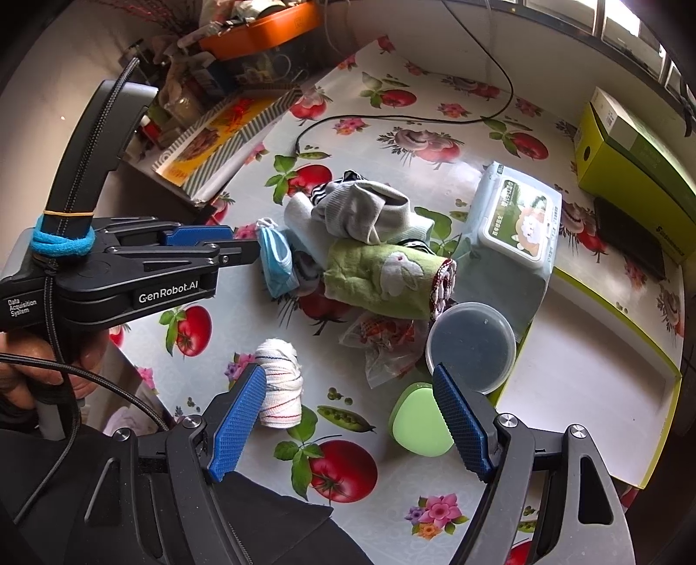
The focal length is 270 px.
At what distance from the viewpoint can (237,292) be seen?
1.014 ft

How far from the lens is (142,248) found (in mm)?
112

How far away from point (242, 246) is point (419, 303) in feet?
0.447

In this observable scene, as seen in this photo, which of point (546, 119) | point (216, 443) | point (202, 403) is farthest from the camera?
point (546, 119)

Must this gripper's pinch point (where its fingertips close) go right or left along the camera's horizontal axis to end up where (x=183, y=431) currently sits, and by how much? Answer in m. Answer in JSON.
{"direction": "left", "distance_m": 0.056}

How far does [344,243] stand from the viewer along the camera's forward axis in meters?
0.241

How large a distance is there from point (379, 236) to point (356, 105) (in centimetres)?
33.6

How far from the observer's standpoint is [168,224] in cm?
16.4

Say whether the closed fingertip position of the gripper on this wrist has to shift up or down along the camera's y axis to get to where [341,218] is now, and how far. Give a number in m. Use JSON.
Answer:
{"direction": "up", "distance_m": 0.104}

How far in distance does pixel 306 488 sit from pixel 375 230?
0.257m

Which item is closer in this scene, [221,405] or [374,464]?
[221,405]

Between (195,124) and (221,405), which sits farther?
(195,124)

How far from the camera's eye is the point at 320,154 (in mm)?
363

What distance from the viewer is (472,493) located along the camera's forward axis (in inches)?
7.14

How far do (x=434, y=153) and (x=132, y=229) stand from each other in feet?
1.186

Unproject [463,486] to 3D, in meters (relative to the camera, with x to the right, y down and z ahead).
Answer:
(0.109, 0.180, 0.187)

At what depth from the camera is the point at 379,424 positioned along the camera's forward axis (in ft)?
0.744

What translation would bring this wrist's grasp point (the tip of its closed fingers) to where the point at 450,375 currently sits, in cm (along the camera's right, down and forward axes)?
(4.3, -0.2, -2.3)

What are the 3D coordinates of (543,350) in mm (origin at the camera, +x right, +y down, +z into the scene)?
(196, 55, 211)

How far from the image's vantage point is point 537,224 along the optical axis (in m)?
0.190

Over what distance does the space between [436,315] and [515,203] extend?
0.133 m

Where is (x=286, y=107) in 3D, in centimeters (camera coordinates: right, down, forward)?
(-12.8, -39.5, 45.0)

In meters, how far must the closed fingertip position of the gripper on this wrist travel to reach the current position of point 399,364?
0.108

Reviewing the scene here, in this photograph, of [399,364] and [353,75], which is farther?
[353,75]

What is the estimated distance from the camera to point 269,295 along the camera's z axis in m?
0.297

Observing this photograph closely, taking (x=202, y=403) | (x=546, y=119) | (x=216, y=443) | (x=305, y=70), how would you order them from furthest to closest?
(x=305, y=70)
(x=546, y=119)
(x=202, y=403)
(x=216, y=443)

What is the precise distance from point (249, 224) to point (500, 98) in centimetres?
51.9
